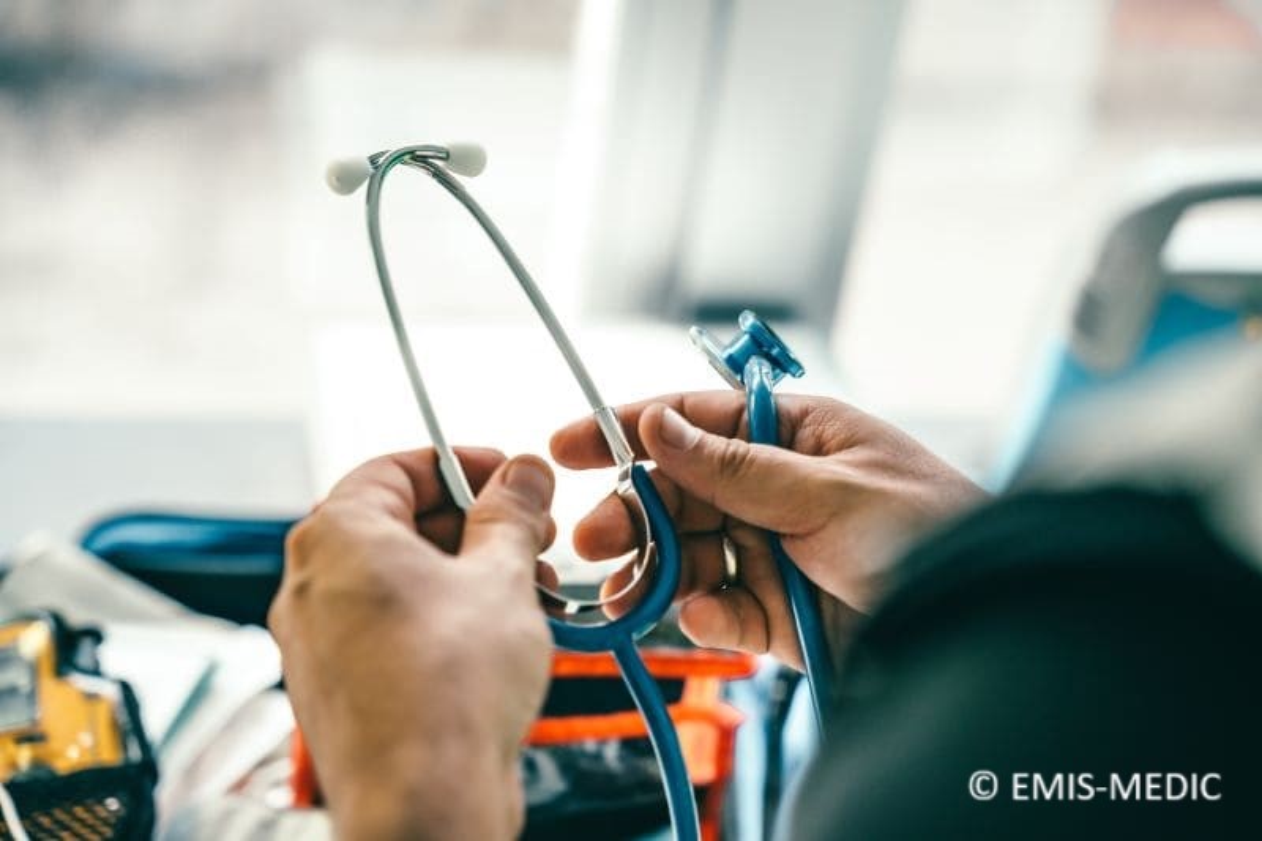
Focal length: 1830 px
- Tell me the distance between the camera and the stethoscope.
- 63.3 cm.
